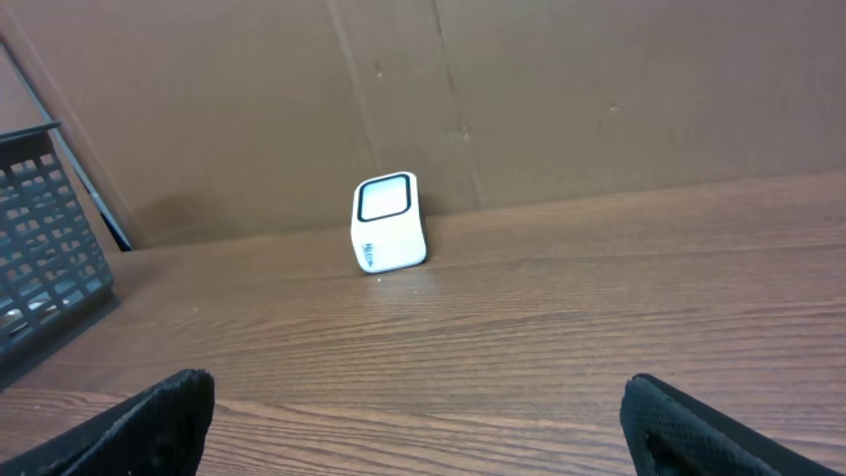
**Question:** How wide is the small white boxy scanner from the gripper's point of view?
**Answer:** ~3.5 inches.

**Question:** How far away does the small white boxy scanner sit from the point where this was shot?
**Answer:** ~20.8 inches.

